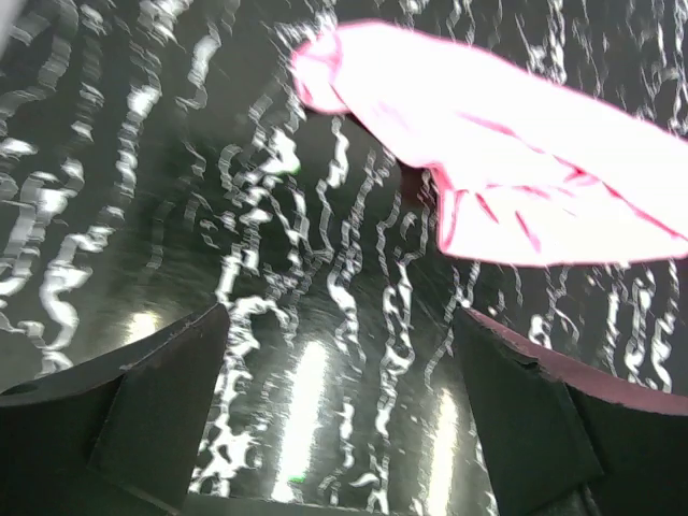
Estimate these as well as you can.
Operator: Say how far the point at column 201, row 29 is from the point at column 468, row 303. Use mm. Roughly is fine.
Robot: 359
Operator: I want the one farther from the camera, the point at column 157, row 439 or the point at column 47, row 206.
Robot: point at column 47, row 206
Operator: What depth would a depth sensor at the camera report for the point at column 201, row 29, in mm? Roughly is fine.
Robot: 378
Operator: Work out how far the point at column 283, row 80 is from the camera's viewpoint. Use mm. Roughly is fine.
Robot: 393
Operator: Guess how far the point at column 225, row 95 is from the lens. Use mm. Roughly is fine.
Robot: 375
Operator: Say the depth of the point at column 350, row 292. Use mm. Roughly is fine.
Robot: 382
